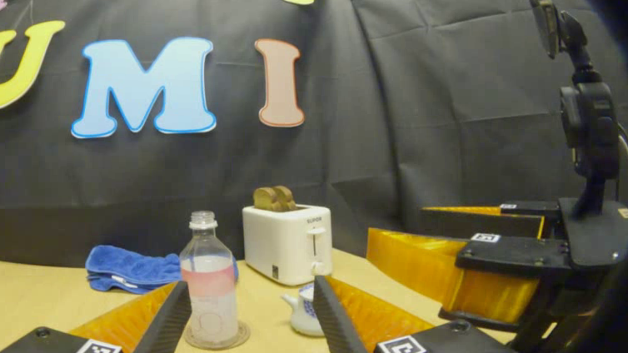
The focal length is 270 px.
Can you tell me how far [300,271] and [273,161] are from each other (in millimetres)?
325

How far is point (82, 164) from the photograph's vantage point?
43.6cm

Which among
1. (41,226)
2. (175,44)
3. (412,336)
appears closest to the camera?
(412,336)

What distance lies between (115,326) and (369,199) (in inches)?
28.04

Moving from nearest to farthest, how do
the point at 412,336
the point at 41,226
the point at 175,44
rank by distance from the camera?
the point at 412,336, the point at 41,226, the point at 175,44

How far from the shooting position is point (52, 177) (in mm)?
393

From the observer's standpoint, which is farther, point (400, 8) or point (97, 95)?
point (400, 8)

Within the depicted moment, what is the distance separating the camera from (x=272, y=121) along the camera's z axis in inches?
27.48

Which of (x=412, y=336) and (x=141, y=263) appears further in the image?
(x=141, y=263)

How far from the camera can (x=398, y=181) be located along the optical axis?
73.4 cm

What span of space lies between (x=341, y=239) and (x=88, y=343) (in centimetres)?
73.2

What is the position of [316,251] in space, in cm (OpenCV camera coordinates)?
(1.0, 17.5, 53.1)

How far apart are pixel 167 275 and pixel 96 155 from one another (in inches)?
14.03

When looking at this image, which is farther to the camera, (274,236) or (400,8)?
(400,8)

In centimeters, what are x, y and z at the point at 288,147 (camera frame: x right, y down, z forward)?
(-6.7, -8.7, 70.9)

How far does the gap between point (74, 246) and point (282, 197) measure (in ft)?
1.730

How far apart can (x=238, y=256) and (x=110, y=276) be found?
31.8 cm

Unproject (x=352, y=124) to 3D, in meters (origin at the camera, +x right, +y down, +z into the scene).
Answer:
(0.115, -0.165, 0.743)

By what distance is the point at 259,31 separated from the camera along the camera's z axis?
690 mm

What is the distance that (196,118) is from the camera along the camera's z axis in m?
0.577

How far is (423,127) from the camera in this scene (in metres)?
0.711

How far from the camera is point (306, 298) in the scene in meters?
0.324

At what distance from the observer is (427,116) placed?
2.332 feet
